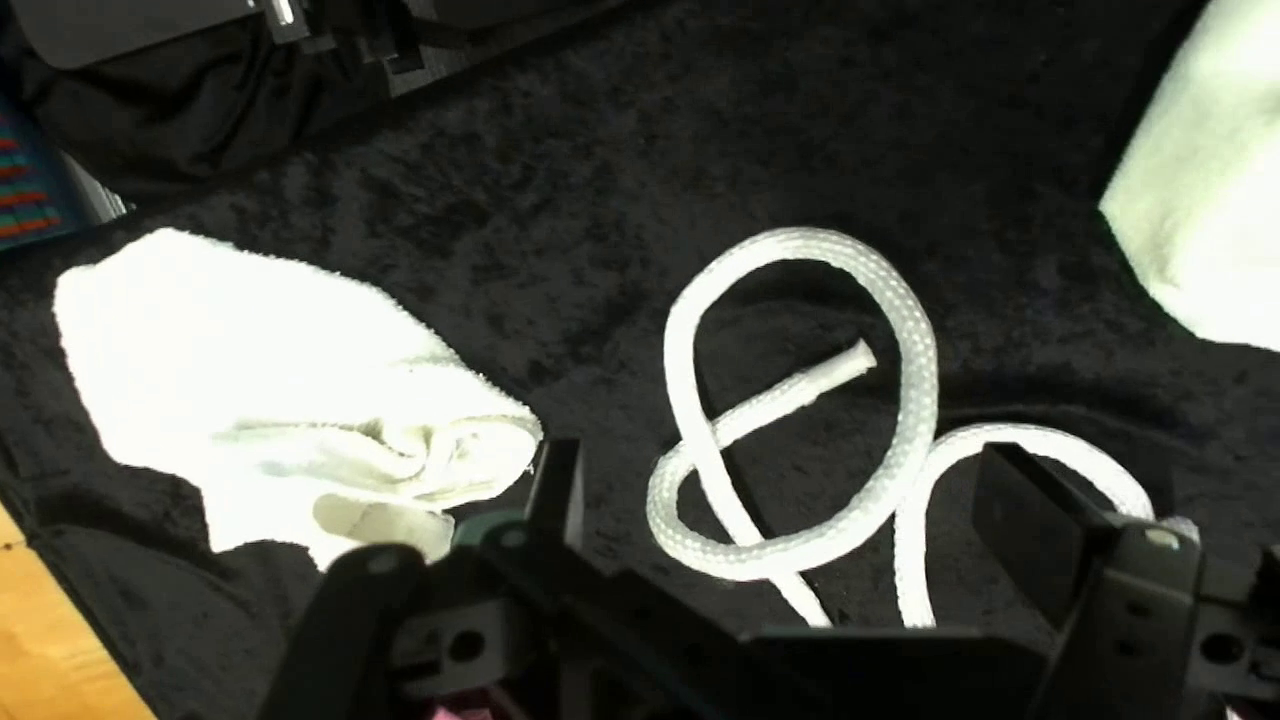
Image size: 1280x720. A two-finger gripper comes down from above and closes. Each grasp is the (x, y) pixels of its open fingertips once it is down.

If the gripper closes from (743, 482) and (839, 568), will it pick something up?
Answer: Yes

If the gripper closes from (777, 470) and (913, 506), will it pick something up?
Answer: Yes

